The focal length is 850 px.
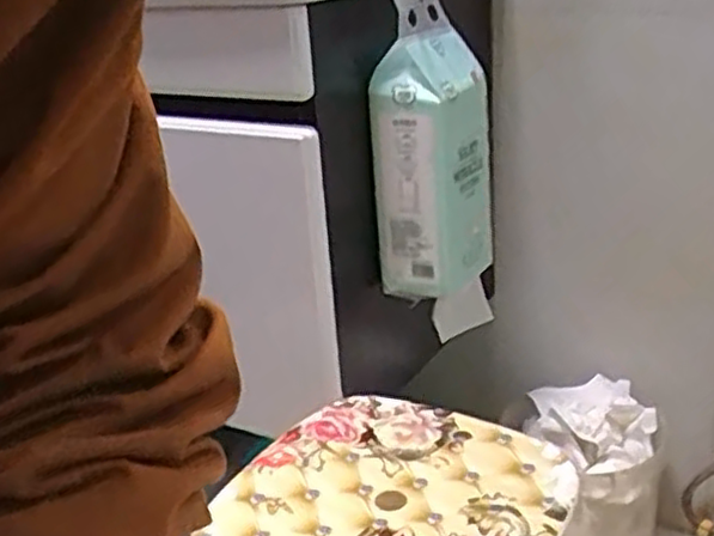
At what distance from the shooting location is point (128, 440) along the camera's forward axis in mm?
299

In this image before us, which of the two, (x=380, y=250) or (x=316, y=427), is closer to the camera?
(x=316, y=427)

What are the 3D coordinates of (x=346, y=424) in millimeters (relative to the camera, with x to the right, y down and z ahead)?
(-10, 145, 786)

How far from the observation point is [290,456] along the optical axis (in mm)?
748

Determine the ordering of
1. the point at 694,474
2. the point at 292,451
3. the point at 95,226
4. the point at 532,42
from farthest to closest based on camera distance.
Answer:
the point at 694,474 → the point at 532,42 → the point at 292,451 → the point at 95,226

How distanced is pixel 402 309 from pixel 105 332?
27.71 inches

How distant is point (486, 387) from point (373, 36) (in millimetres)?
538

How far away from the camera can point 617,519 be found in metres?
1.073

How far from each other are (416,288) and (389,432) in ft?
0.620

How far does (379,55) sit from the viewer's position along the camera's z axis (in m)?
0.852

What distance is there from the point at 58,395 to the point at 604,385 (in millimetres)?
951

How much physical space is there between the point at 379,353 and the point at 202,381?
758mm

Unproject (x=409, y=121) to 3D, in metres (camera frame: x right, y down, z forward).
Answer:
(0.053, -0.148, 0.852)

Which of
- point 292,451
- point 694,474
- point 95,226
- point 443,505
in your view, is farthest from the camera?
point 694,474

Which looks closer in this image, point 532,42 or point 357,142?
point 357,142

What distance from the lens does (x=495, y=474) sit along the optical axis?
27.59 inches

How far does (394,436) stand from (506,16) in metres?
0.604

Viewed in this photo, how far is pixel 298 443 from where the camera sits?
30.12 inches

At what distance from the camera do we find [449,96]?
0.828m

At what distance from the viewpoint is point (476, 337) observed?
47.57 inches

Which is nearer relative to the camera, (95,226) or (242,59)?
(95,226)

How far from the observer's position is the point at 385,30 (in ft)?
2.777

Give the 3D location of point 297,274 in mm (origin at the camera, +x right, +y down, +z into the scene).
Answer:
(-59, 6, 834)
